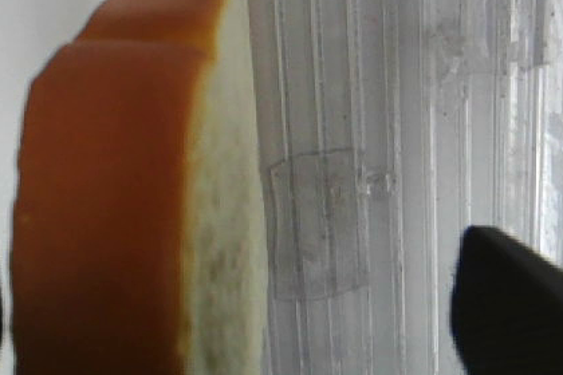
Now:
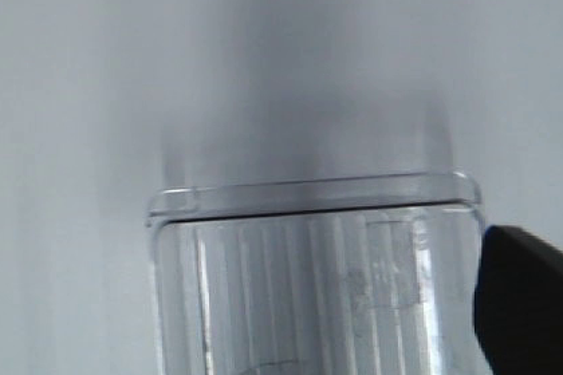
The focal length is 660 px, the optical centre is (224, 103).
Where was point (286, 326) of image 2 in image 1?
[337, 101]
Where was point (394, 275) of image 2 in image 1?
[507, 26]
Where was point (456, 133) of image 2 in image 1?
out of view
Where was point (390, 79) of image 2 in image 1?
out of view
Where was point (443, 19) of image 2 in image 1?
out of view
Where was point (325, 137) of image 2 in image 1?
out of view
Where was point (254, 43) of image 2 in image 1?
out of view
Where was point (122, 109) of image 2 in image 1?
out of view
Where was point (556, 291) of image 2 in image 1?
on the gripper
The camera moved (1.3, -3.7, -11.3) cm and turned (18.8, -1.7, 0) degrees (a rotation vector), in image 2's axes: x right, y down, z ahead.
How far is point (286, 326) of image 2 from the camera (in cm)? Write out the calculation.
Match in image 1: (337, 101)
Lens distortion: small
Corrected for the turn = (337, 101) rotated by (-18.8, 1.7, 0) degrees = (364, 326)
Shift in x = 364 - 286 = 78 px
Pixels from centre = 364 - 224 = 140 px
Depth = (focal length * move right - pixels from centre * move ahead) / shift = (660 * 1.3 - 140 * (-11.3)) / 78 = (858 - (-1582)) / 78 = 2440 / 78 = 31.3 cm
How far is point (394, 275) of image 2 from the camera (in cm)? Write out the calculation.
Match in image 1: (507, 26)
Lens distortion: small
Corrected for the turn = (507, 26) rotated by (-18.8, 1.7, 0) degrees = (535, 245)
Shift in x = 535 - 394 = 141 px
Pixels from centre = 535 - 224 = 311 px
Depth = (focal length * move right - pixels from centre * move ahead) / shift = (660 * 1.3 - 311 * (-11.3)) / 141 = (858 - (-3514.3)) / 141 = 4372.3 / 141 = 31.0 cm
